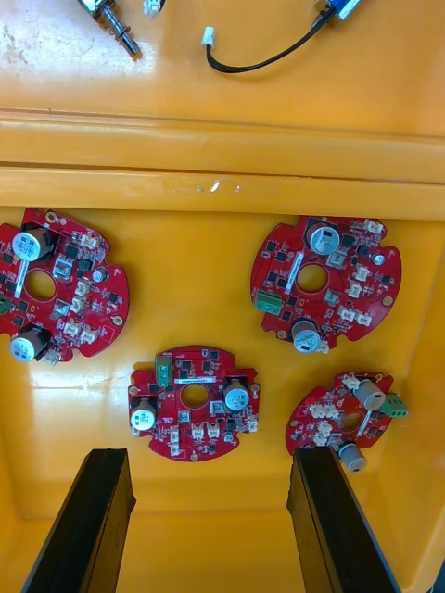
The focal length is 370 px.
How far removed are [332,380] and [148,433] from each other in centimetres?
13.7

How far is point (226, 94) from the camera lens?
0.624 ft

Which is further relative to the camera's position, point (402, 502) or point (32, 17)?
point (402, 502)

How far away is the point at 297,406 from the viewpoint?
273 millimetres

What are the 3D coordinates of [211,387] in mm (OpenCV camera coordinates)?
(-1, 70, 254)

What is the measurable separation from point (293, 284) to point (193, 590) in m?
0.243

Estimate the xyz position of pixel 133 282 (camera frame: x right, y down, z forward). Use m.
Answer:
(-0.050, -0.003, 0.226)

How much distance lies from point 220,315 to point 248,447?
120mm

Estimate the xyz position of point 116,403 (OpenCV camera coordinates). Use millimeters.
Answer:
(-70, 83, 261)

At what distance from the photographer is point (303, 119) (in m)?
0.197

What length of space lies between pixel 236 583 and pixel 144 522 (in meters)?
0.087

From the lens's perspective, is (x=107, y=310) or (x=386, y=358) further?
(x=386, y=358)

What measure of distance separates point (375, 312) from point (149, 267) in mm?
144

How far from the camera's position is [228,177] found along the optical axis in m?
0.144

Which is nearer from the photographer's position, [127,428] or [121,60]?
[121,60]

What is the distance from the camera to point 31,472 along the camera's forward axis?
0.927 ft

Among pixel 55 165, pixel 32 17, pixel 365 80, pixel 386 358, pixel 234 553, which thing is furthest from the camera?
pixel 234 553

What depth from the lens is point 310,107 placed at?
195 mm

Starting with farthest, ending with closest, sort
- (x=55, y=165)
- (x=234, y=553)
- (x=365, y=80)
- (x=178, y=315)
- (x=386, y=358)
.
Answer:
(x=234, y=553) → (x=386, y=358) → (x=178, y=315) → (x=365, y=80) → (x=55, y=165)

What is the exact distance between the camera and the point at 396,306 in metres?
0.246

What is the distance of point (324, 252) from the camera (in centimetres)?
20.3

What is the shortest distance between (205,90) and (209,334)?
0.475 feet

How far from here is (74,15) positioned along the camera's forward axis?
172mm
